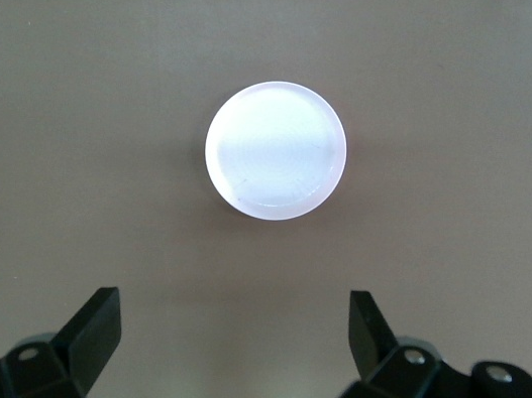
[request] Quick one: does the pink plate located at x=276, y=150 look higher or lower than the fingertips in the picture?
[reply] Higher
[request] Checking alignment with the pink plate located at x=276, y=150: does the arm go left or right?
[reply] Right
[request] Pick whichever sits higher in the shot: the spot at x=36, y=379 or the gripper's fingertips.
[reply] The gripper's fingertips
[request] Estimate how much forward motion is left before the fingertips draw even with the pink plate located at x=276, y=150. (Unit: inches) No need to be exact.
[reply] Approx. 15 in
